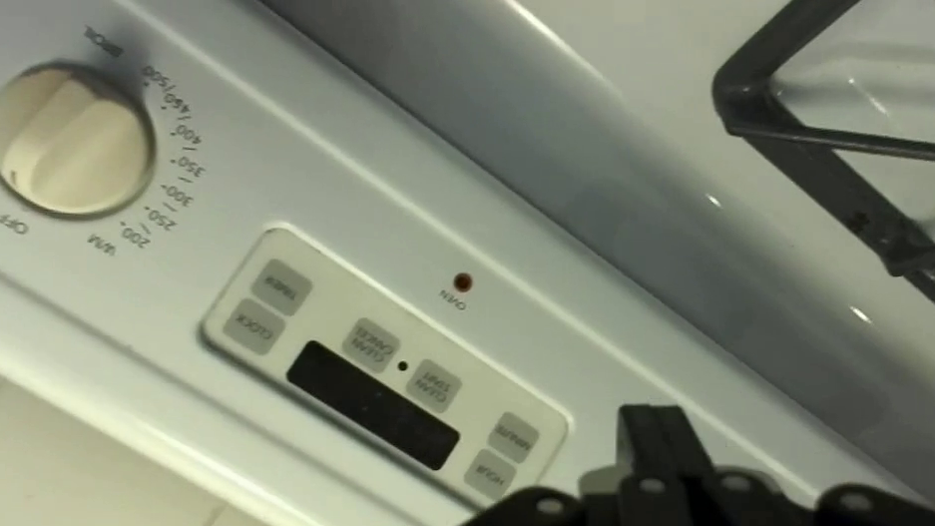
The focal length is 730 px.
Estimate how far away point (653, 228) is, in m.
0.41
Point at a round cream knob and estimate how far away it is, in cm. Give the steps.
Position in the image: (68, 141)
Edges: (27, 203), (111, 83)
Size in the image = sqrt((111 - 27)^2 + (203 - 83)^2) = 146 px
Actual size: about 5.0 cm
Depth = focal length * actual size / size in the image = 730 * 5.0 / 146 = 25.0 cm
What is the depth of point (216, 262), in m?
0.27
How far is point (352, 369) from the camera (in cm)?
28.7
